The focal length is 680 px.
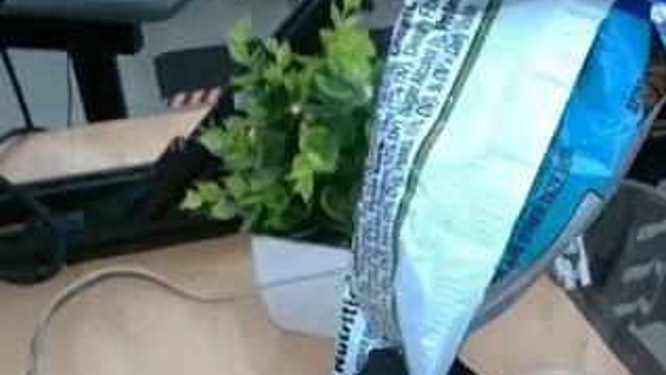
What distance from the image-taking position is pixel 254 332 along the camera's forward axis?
37.4cm

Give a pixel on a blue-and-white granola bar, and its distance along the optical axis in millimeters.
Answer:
[503, 141], 99 millimeters

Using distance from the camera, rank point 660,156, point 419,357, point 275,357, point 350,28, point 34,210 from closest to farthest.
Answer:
point 419,357
point 350,28
point 275,357
point 34,210
point 660,156

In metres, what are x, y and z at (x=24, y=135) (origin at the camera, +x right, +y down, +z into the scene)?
(-0.250, -0.041, 0.556)

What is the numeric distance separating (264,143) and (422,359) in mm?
222

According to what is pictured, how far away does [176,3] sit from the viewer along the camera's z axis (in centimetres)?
66.5

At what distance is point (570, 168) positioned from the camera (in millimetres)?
99

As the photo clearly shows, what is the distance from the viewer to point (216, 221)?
0.44 metres

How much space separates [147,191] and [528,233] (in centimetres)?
35.9

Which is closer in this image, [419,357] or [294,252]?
[419,357]

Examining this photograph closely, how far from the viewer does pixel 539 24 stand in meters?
0.10

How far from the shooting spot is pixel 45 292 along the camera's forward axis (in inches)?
15.90

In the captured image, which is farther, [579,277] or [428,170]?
[579,277]

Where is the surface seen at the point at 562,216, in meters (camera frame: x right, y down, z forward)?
(0.034, 0.004, 0.099)

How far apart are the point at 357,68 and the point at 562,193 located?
0.19 m

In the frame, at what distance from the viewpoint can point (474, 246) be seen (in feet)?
0.31

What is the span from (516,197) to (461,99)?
0.02 meters

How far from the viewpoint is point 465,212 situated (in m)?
0.10
